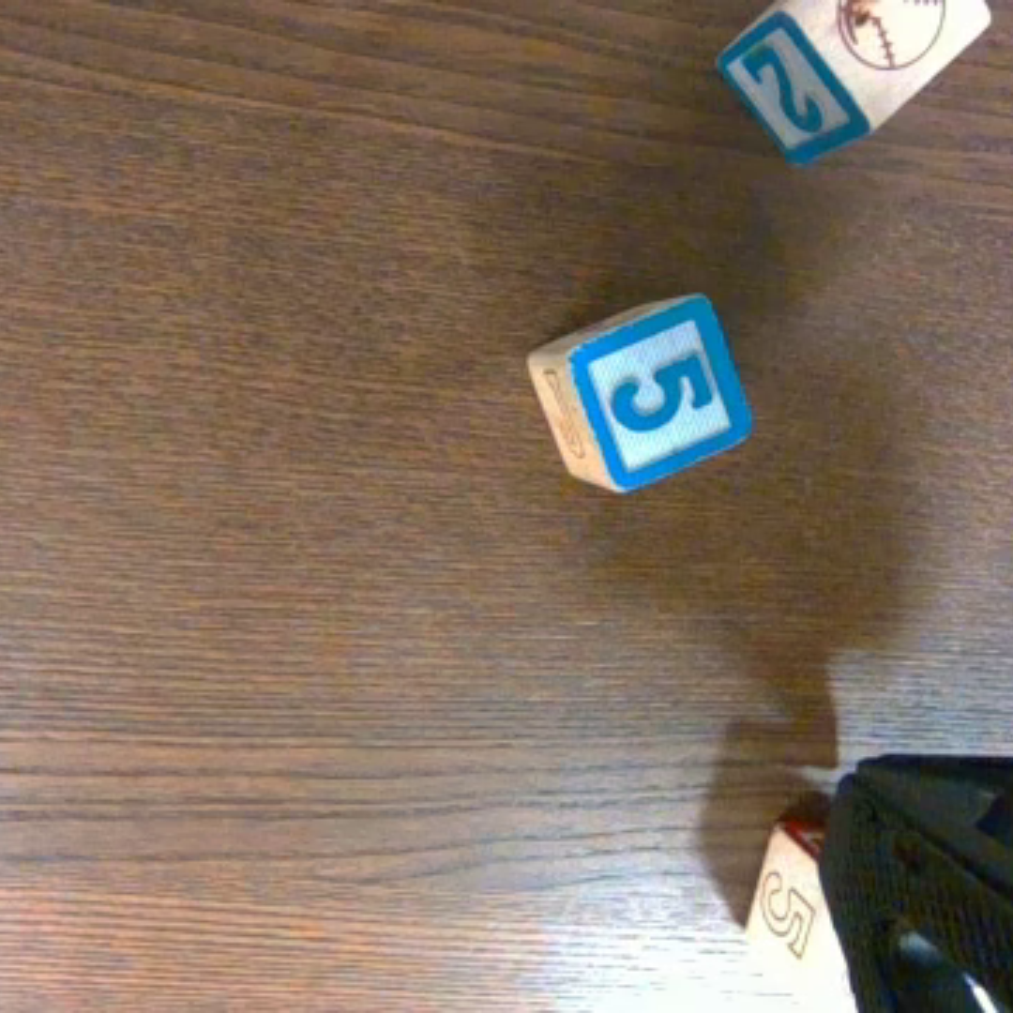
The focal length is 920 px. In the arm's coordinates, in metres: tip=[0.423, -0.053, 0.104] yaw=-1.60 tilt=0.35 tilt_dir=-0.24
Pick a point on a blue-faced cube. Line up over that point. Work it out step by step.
Blue-faced cube: pixel (640, 392)
Spot straight below the gripper: (339, 603)
Gap right in the image ≈ 0.056 m
Gap up in the image ≈ 0.047 m
Image right, in the arm's axes = (cos(yaw), sin(yaw)) = (cos(-1.60), sin(-1.60)) = (-0.029, -1.000)
Image up, in the arm's axes = (-sin(yaw), cos(yaw)) = (1.000, -0.029)
Move = gap right * image right + gap up * image up = 0.056 * (-0.029, -1.000) + 0.047 * (1.000, -0.029) = (0.045, -0.057) m
New position = tip + move = (0.423, -0.053) + (0.045, -0.057) = (0.468, -0.110) m
Length of the move = sqrt(0.045^2 + (-0.057)^2) = 0.073 m
Already lined up (within 0.02 m)? 0.073 >= 0.02, so no
